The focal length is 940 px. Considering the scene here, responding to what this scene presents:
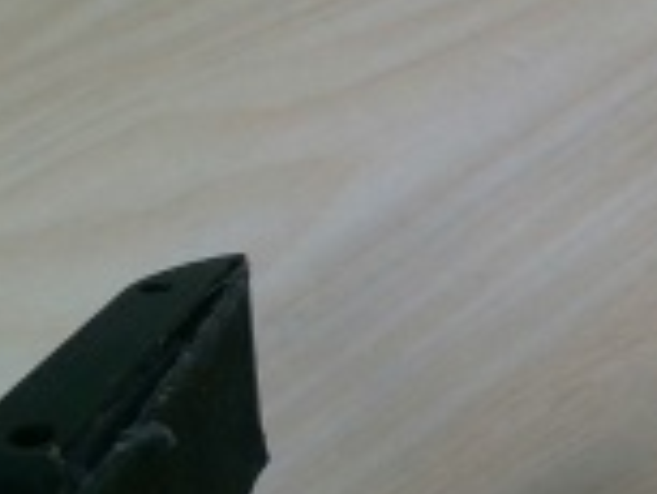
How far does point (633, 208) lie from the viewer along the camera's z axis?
167 mm

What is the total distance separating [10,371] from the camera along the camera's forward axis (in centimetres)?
16.9

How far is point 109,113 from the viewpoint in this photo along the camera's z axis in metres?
0.187

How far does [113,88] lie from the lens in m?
0.189

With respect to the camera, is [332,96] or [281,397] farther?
[332,96]

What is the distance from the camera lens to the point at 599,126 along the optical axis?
174 millimetres

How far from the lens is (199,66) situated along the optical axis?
0.190 m

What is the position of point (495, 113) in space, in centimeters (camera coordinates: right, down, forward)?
(3.2, -2.6, 17.8)

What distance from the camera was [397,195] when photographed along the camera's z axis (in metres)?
0.173

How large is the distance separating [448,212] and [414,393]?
0.034m

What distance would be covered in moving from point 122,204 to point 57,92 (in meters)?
0.028

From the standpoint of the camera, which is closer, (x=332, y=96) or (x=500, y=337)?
(x=500, y=337)

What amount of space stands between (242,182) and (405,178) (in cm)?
3.0

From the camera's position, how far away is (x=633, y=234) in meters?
0.164

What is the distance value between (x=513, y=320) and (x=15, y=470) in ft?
0.347

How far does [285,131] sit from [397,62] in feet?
0.085

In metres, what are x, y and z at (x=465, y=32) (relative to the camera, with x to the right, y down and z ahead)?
(0.028, -0.043, 0.186)

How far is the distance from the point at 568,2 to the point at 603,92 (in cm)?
2.2

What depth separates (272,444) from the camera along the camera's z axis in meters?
0.158

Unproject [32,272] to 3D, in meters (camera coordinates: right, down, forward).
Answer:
(-0.049, 0.005, 0.175)
